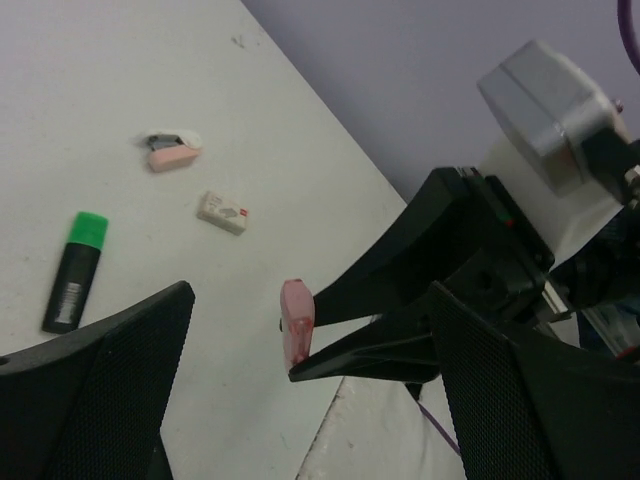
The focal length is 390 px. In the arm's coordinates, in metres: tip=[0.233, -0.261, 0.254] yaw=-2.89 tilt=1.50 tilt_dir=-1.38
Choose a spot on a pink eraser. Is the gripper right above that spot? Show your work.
Pink eraser: pixel (296, 305)
Going straight down, the gripper lands at: (115, 420)
Gap right in the picture ≈ 0.017 m
Gap up in the picture ≈ 0.018 m
Picture right, in the arm's axes = (cos(yaw), sin(yaw)) = (cos(-2.89), sin(-2.89)) = (-0.969, -0.249)
Picture up, in the arm's axes = (-sin(yaw), cos(yaw)) = (0.249, -0.969)
Move = gap right * picture right + gap up * picture up = 0.017 * (-0.969, -0.249) + 0.018 * (0.249, -0.969) = (-0.012, -0.022) m
New position = tip + move = (0.233, -0.261) + (-0.012, -0.022) = (0.221, -0.283) m
Distance to move = sqrt((-0.012)^2 + (-0.022)^2) = 0.025 m
Lined up (within 0.02 m)? 0.025 >= 0.02, so no
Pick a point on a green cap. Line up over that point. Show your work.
Green cap: pixel (90, 225)
Going straight down, the gripper lands at: (115, 420)
Gap right in the picture ≈ -0.070 m
Gap up in the picture ≈ 0.144 m
Picture right, in the arm's axes = (cos(yaw), sin(yaw)) = (cos(-2.89), sin(-2.89)) = (-0.969, -0.249)
Picture up, in the arm's axes = (-sin(yaw), cos(yaw)) = (0.249, -0.969)
Move = gap right * picture right + gap up * picture up = -0.070 * (-0.969, -0.249) + 0.144 * (0.249, -0.969) = (0.104, -0.122) m
New position = tip + move = (0.233, -0.261) + (0.104, -0.122) = (0.337, -0.383) m
Distance to move = sqrt(0.104^2 + (-0.122)^2) = 0.160 m
Lined up before moving (within 0.02 m)? 0.160 >= 0.02, so no
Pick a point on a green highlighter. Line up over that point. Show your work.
Green highlighter: pixel (81, 257)
Going straight down, the gripper lands at: (115, 420)
Gap right in the picture ≈ -0.066 m
Gap up in the picture ≈ 0.113 m
Picture right, in the arm's axes = (cos(yaw), sin(yaw)) = (cos(-2.89), sin(-2.89)) = (-0.969, -0.249)
Picture up, in the arm's axes = (-sin(yaw), cos(yaw)) = (0.249, -0.969)
Move = gap right * picture right + gap up * picture up = -0.066 * (-0.969, -0.249) + 0.113 * (0.249, -0.969) = (0.092, -0.093) m
New position = tip + move = (0.233, -0.261) + (0.092, -0.093) = (0.325, -0.354) m
Distance to move = sqrt(0.092^2 + (-0.093)^2) = 0.131 m
Lined up before moving (within 0.02 m)? 0.131 >= 0.02, so no
